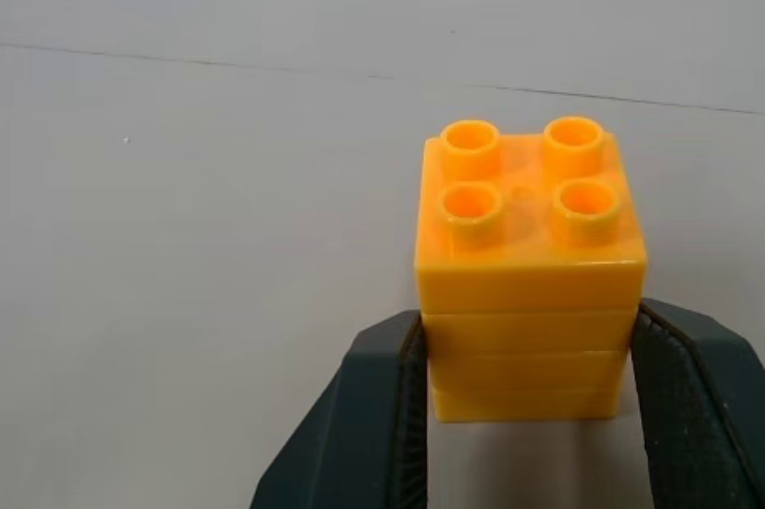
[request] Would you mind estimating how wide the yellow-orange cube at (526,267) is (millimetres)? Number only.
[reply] 30
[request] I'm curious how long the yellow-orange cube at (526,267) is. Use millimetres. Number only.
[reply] 45
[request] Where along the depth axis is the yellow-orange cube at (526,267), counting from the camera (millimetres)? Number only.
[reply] 86
